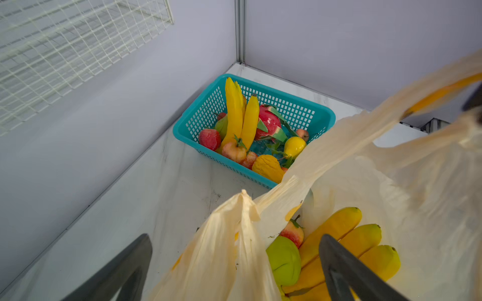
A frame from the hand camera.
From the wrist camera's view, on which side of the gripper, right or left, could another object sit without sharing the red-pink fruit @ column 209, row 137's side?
Right

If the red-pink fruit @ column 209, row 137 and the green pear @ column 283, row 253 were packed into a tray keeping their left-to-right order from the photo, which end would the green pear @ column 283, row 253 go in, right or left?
Right

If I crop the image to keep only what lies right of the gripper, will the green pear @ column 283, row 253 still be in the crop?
Yes

